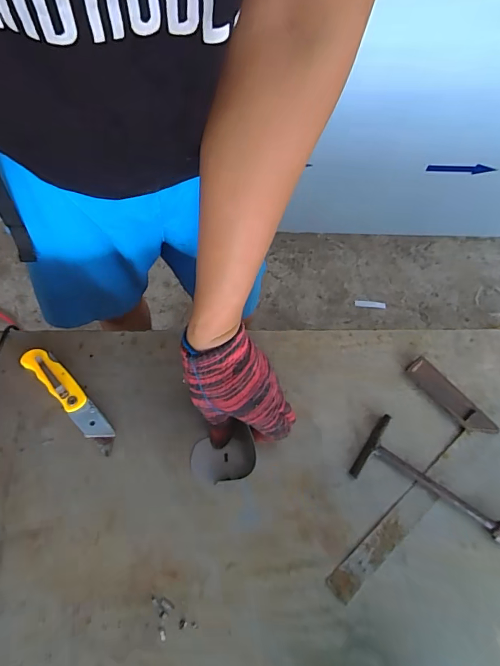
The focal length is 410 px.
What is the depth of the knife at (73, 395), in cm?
44.8
